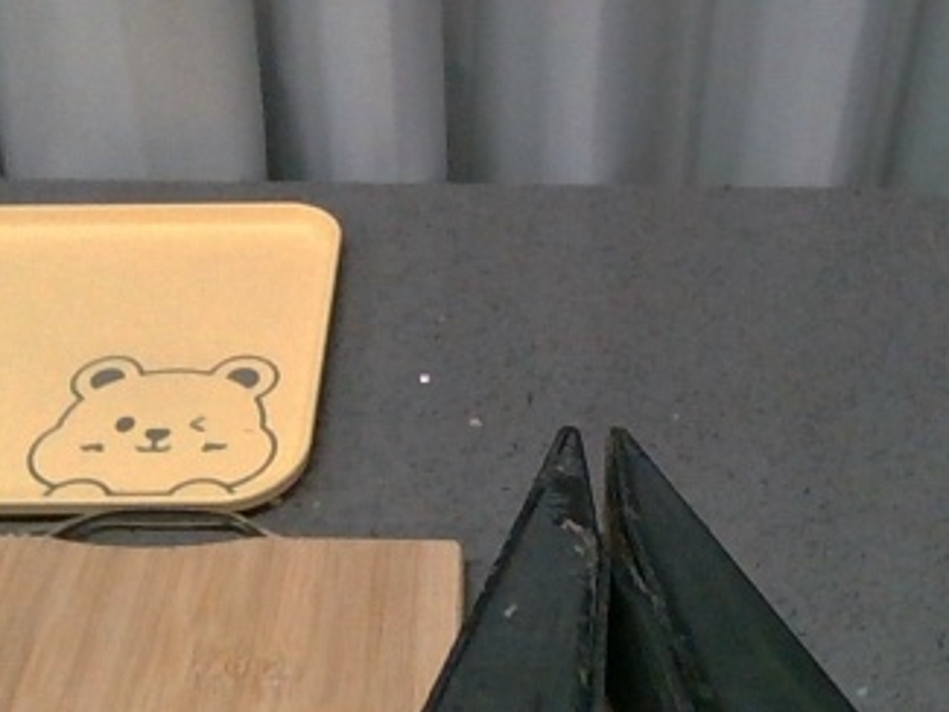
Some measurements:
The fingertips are 28.3 cm off the table.
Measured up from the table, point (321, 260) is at 0.0 cm.
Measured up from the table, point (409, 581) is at 1.5 cm.
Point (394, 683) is 1.8 cm above the table.
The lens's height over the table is 35.3 cm.
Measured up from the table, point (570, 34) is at 9.4 cm.
